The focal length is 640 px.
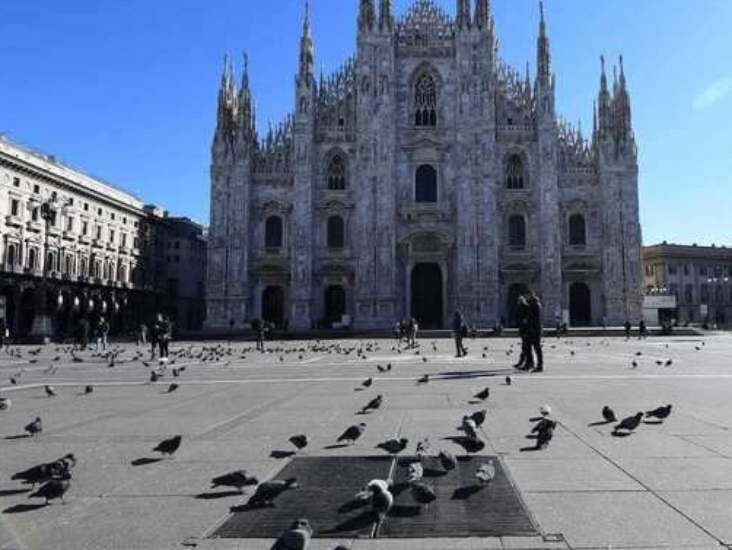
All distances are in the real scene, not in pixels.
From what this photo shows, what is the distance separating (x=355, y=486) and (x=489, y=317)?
1563 inches

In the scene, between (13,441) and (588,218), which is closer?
(13,441)

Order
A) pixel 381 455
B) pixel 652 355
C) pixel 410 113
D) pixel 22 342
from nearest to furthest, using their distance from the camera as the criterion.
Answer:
pixel 381 455 < pixel 652 355 < pixel 22 342 < pixel 410 113

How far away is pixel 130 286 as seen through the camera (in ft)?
198

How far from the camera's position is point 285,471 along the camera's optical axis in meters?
4.51

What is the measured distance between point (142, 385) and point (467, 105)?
37.1 m

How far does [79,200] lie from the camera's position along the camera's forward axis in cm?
5488

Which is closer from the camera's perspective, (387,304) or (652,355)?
(652,355)

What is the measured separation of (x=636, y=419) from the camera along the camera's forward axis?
565cm

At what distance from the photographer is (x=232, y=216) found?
147 feet

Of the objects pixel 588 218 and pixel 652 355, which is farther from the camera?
pixel 588 218

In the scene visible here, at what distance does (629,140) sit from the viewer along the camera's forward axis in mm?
44150

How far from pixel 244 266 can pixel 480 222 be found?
16.5 meters

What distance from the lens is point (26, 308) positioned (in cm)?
5039

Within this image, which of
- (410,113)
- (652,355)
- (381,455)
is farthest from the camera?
(410,113)

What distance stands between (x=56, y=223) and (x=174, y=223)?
66.1ft

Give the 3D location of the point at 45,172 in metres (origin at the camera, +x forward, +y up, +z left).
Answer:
(50.19, 7.85, 24.56)

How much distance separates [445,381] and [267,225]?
3600cm

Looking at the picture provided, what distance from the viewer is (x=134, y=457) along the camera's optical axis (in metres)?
5.09

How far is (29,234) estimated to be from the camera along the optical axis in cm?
4918

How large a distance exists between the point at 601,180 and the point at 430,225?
39.8 ft

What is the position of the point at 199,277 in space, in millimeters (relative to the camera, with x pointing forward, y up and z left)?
(72768, -320, 18717)

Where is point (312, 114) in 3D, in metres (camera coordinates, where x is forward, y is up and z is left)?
(45.06, 11.21, 3.69)
